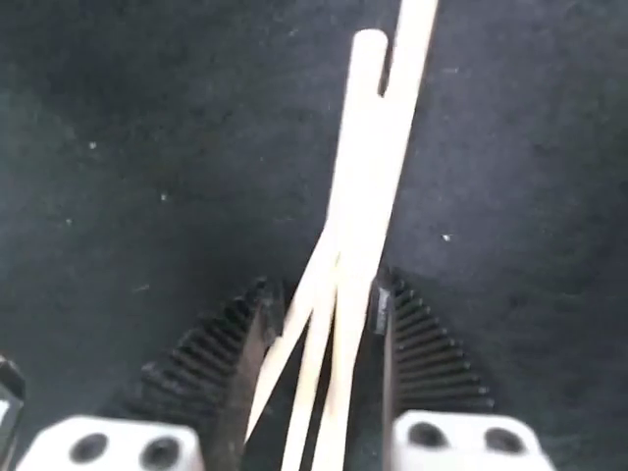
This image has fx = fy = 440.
Query: In this picture, how far from the camera is the surface at x=290, y=422? Measure in cm. Tell me briefly.
Result: 13.8 centimeters, roughly.
Query: between the surface at x=73, y=370 and the surface at x=449, y=442 which is further from camera
Tell me briefly.
Result: That would be the surface at x=73, y=370.
Query: What's the camera's distance to the surface at x=399, y=69? Measure in cm. Tell me briefly.
Result: Looks like 9.2 centimeters.
Query: camera to the surface at x=596, y=416 longer than camera to the surface at x=202, y=37? Yes or no?
Result: yes
Query: Depth reading at the surface at x=444, y=205? Measure in cm. Tell me briefly.
Result: I'd estimate 10.5 centimeters.
